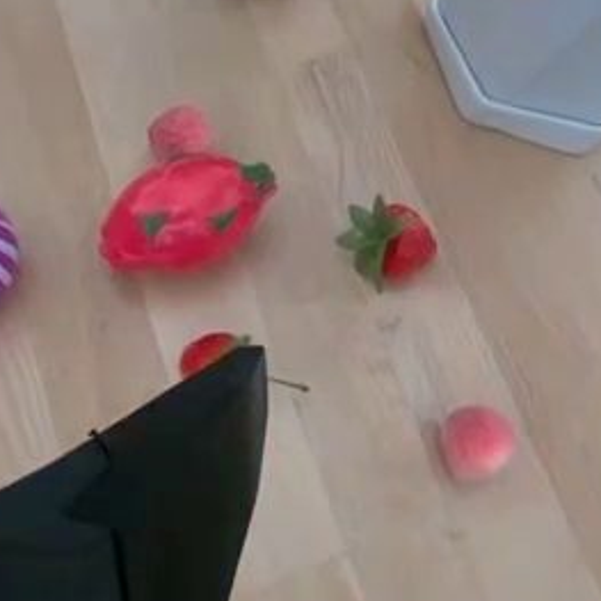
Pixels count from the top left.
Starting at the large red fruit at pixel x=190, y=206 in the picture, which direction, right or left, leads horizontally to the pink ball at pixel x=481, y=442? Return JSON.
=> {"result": "right"}
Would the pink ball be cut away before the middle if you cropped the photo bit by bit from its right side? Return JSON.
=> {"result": "yes"}
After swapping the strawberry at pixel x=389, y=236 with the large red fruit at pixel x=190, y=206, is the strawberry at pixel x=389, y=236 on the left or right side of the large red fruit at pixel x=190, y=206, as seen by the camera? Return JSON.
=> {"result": "left"}
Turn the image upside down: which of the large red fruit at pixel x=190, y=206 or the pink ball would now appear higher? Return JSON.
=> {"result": "the pink ball"}
